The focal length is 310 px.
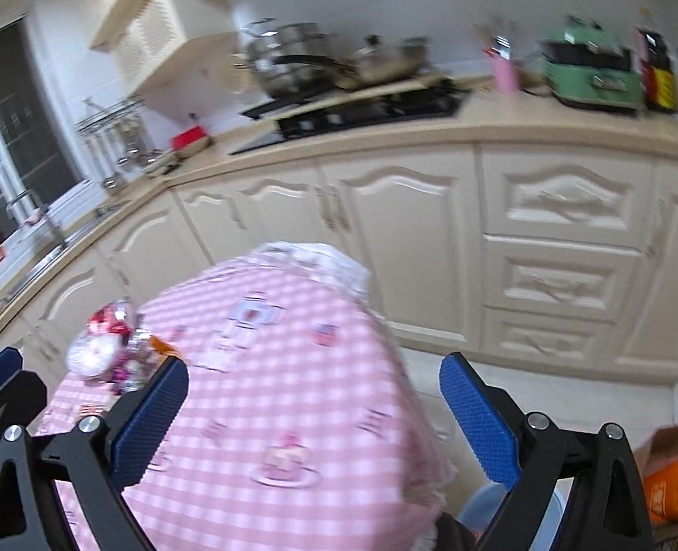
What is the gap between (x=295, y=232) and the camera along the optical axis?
39.42 inches

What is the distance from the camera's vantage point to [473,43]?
777 millimetres

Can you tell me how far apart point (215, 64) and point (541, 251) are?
1693mm

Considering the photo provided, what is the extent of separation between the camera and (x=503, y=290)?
0.74 meters

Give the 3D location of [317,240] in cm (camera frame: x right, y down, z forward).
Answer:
(-6.5, -11.0, 97.7)

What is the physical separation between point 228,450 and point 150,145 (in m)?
1.95

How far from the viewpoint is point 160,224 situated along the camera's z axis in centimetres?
119.9

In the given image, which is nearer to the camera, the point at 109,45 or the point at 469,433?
the point at 469,433

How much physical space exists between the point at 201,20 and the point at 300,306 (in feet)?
4.62

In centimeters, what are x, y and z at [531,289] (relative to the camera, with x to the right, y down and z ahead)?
(48.8, 3.8, 69.0)

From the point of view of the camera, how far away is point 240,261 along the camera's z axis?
53.1 centimetres

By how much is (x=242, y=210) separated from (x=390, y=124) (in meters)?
0.62

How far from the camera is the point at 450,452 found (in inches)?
31.20

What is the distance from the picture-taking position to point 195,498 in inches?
8.05

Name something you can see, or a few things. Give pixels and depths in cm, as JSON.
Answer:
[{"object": "blue bin", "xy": [478, 507], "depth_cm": 55.4}, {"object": "pink checked cloth", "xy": [312, 505], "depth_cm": 18.8}, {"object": "crumpled red-and-silver wrapper", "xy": [101, 347], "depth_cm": 37.0}]

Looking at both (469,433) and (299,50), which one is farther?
(299,50)

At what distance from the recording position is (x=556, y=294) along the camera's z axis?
25.75 inches

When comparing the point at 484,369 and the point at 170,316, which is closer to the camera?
the point at 170,316
